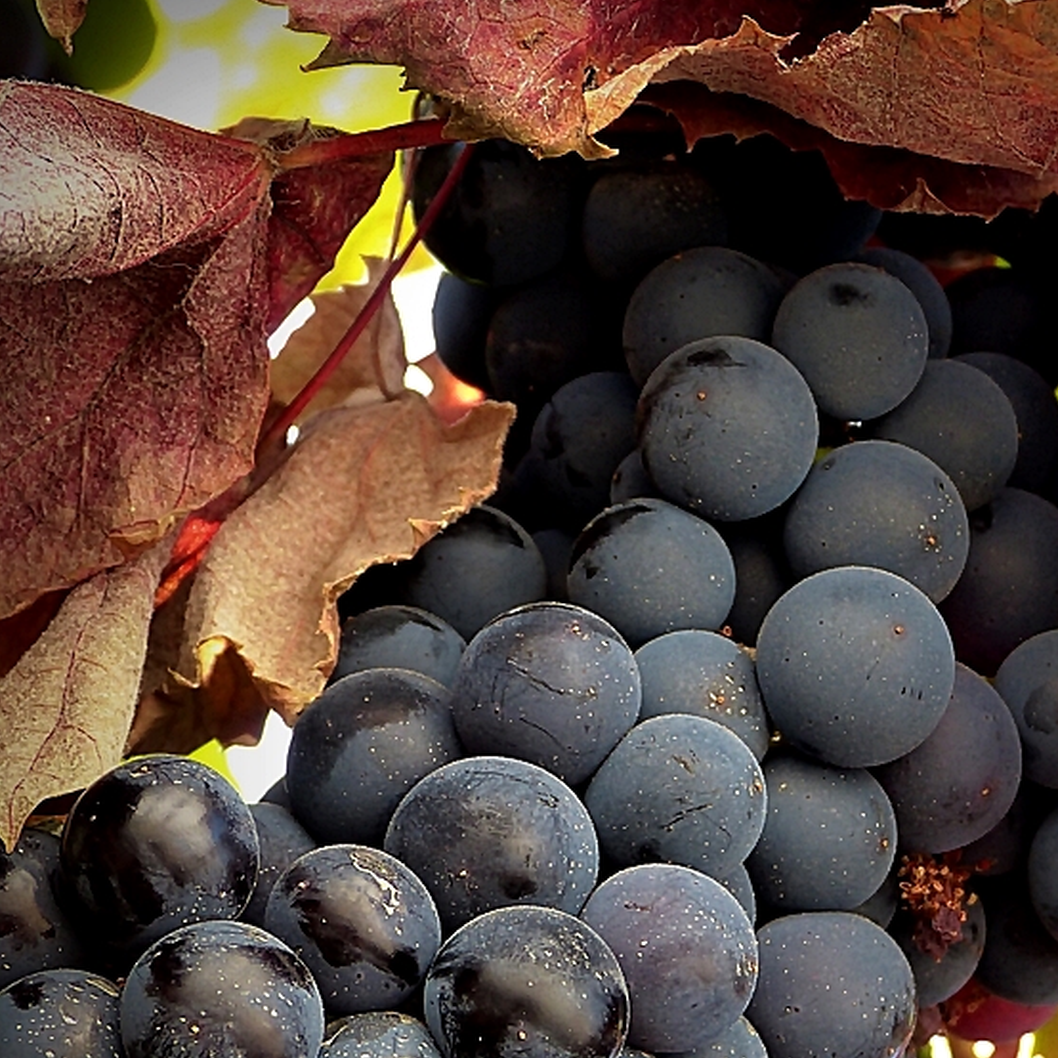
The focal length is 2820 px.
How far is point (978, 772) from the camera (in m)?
0.206
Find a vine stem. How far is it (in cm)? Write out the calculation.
Position in the image: (371, 300)
Edge pixels: (268, 438), (474, 148)
Span in the image = √((474 - 268)² + (438 - 148)²) = 356 px
Physical span ≈ 2.9 cm
Depth = focal length · physical span / span in the image = 2820 · 2.9 / 356 = 23.0 cm
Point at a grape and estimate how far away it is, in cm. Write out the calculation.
Position in the image: (495, 839)
Edge pixels: (390, 822), (600, 854)
Span in the image = √((600 - 390)² + (854 - 822)²) = 212 px
Physical span ≈ 1.4 cm
Depth = focal length · physical span / span in the image = 2820 · 1.4 / 212 = 18.6 cm
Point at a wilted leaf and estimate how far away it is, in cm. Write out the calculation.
Position in the image: (329, 535)
Edge pixels: (188, 680), (508, 405)
Span in the image = √((508 - 188)² + (680 - 405)²) = 422 px
Physical span ≈ 3.3 cm
Depth = focal length · physical span / span in the image = 2820 · 3.3 / 422 = 22.1 cm
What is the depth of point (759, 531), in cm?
21.2
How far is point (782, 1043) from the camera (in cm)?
19.7
